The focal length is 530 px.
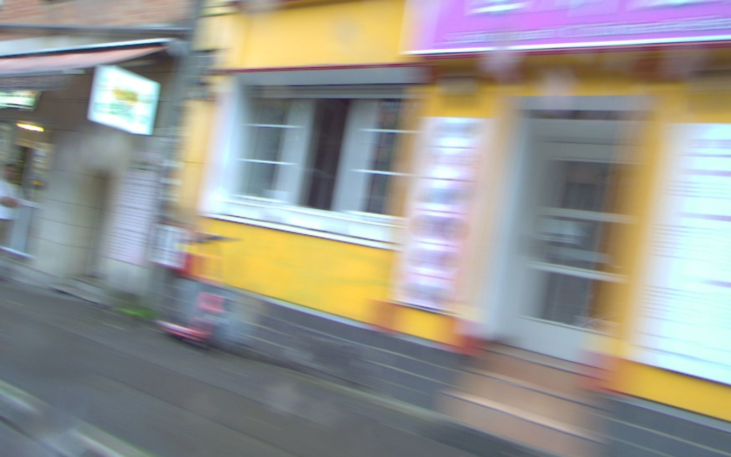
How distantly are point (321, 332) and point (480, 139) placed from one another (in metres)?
2.34

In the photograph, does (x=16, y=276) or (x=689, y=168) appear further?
(x=16, y=276)

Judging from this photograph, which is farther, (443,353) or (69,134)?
(69,134)

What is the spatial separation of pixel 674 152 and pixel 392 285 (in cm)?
249

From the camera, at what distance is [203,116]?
6.71m

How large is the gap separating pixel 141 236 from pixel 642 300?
6.05 meters

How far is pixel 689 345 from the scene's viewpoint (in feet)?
12.1

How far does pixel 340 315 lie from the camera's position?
17.3 ft

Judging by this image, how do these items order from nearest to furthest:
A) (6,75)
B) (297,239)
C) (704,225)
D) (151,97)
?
(704,225)
(297,239)
(151,97)
(6,75)

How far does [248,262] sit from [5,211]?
537 centimetres

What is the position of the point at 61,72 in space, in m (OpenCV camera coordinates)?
(-3.94, -1.94, 7.04)

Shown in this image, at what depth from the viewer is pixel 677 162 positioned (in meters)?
3.91

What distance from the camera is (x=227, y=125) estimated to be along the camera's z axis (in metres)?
6.59

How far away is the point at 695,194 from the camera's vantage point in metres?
3.81

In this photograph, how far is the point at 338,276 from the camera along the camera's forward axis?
534 cm

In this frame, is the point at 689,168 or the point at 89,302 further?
the point at 89,302

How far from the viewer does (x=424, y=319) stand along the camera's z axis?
4.79m

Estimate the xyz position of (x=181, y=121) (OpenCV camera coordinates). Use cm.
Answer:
(-235, -131, 688)

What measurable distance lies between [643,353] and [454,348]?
4.75 ft

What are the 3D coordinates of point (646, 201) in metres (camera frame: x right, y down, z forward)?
(2.08, -0.18, 3.94)

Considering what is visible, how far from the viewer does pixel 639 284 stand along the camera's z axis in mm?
3935

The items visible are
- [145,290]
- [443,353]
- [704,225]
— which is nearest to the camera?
[704,225]

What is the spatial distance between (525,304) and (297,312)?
2.40 metres
